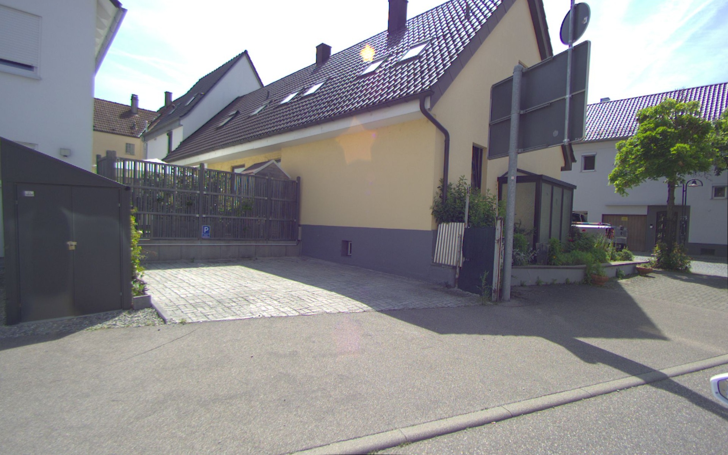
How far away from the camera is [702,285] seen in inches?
369

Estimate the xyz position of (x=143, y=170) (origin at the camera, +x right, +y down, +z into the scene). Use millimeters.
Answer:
(-5275, -1358, 8813)

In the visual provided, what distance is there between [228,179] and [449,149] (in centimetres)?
593

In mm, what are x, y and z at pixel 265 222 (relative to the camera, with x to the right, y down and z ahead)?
(-2972, -213, 11008)

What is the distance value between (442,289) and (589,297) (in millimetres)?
2901

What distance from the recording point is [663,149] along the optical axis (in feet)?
39.8

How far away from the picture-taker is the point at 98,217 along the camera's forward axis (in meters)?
4.85

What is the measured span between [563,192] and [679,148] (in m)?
4.37

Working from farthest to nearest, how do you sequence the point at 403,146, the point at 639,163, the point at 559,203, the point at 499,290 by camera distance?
the point at 639,163
the point at 559,203
the point at 403,146
the point at 499,290

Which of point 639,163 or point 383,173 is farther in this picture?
point 639,163

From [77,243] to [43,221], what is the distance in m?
0.42

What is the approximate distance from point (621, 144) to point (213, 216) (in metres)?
13.8

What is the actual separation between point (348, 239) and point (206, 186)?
3.99 metres

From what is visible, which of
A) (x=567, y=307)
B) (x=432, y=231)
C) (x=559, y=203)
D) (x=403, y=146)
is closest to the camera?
(x=567, y=307)

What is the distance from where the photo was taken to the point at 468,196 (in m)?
8.04

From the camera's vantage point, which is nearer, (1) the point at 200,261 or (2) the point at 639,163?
(1) the point at 200,261

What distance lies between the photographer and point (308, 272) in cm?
826

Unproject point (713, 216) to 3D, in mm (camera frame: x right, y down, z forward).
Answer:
(18291, -692, 19723)

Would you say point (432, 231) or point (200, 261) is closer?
point (432, 231)

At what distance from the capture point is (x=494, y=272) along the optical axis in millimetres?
6921

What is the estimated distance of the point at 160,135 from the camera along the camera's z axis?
23.9m

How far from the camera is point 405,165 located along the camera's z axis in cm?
867

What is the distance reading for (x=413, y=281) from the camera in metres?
8.17
